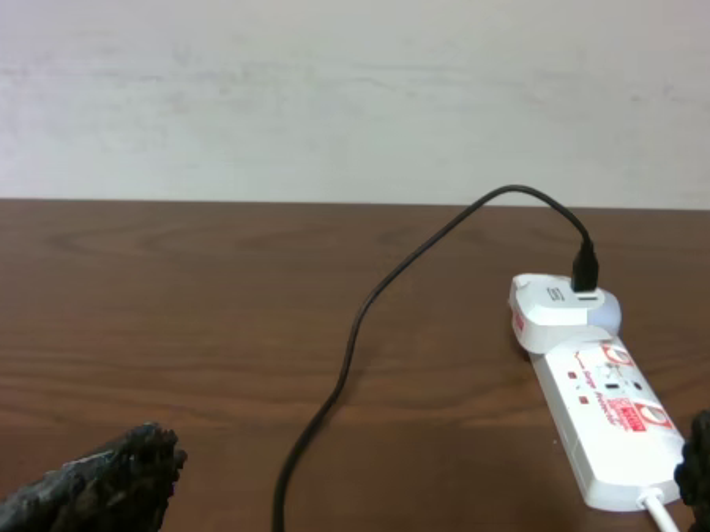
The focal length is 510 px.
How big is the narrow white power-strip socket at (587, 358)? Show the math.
Actual size ≈ 14.8 cm
Opposite edges: (553, 276), (644, 495)
Size in the image = sqrt((644 - 553)^2 + (495 - 276)^2) = 237 px
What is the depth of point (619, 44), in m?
0.538
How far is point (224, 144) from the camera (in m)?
0.565
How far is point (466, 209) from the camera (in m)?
0.599
